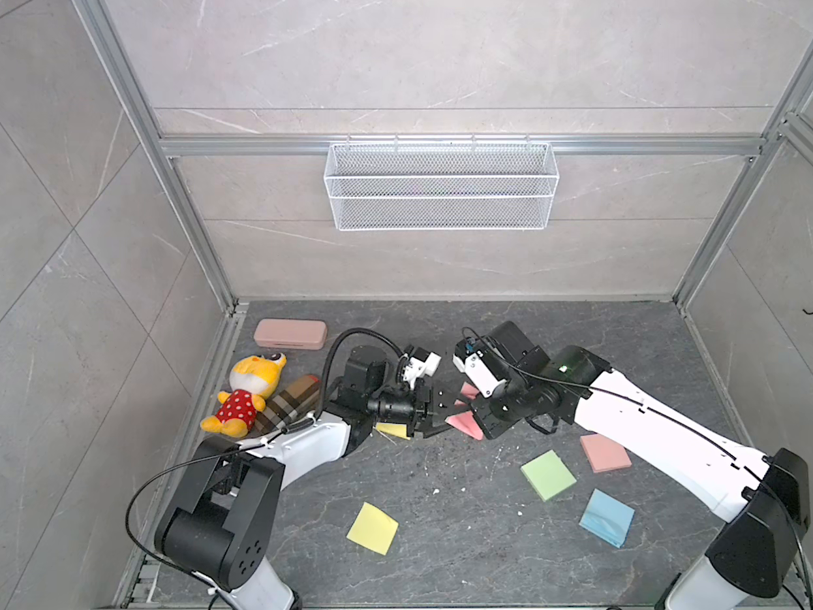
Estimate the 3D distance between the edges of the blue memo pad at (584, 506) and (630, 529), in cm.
8.5
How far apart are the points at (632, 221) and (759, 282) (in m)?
0.291
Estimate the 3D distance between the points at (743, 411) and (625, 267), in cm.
42.7
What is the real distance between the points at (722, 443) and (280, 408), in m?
0.798
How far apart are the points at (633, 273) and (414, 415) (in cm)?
77.1
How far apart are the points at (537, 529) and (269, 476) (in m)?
0.570
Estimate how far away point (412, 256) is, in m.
1.171
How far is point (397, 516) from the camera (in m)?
0.880
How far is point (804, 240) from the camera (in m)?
0.876
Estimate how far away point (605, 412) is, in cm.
51.5
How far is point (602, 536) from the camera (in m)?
0.852
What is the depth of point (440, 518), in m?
0.878
